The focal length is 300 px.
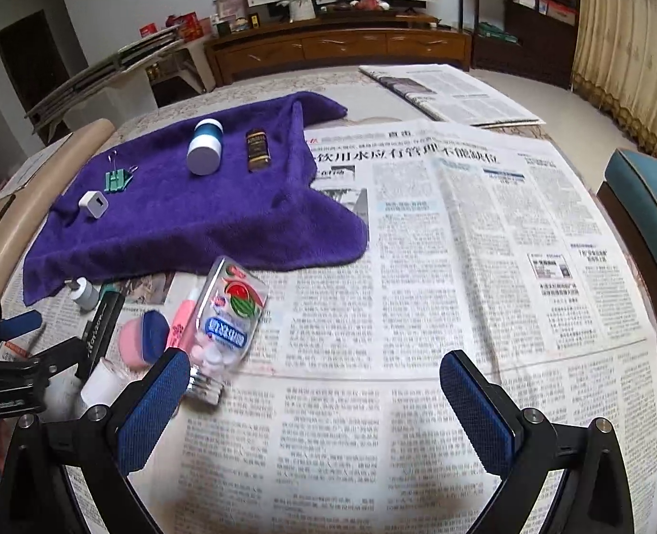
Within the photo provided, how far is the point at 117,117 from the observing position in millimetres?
1098

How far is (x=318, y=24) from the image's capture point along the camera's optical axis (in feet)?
4.78

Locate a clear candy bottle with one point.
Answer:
(228, 318)

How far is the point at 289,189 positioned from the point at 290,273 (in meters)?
0.06

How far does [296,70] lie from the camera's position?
1.72m

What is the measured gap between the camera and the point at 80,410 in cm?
14.3

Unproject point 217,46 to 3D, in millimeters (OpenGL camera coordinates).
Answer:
(-760, 1563, -1542)

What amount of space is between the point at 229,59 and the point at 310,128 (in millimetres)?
1939

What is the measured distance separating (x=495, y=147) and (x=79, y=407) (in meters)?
0.46

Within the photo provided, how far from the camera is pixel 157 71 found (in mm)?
1532

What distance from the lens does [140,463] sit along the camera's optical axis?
2.30 inches

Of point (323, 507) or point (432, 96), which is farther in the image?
point (432, 96)

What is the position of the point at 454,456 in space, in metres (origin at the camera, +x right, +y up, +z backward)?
(0.067, -0.098, -0.120)

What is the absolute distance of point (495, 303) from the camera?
0.17 meters

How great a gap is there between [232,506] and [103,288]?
21.2 centimetres

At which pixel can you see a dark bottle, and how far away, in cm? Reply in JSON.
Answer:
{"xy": [256, 151], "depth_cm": 27.4}

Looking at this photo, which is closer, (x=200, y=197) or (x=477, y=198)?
(x=477, y=198)

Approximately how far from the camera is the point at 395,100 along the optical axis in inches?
13.95

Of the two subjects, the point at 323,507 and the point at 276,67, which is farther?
the point at 276,67

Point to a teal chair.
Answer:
[653, 207]
